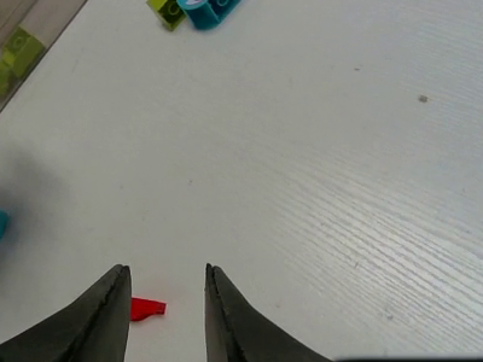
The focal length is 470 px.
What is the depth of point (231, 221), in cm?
37.8
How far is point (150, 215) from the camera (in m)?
0.415
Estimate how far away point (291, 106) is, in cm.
38.1
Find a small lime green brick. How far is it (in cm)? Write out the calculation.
Pixel: (22, 51)
Endpoints: (10, 66), (32, 36)
Size in the image = √((32 - 10)² + (66 - 36)²) = 37 px
True size ≈ 4.2 cm
Depth = focal length · true size / size in the image = 470 · 4.2 / 37 = 53.4 cm
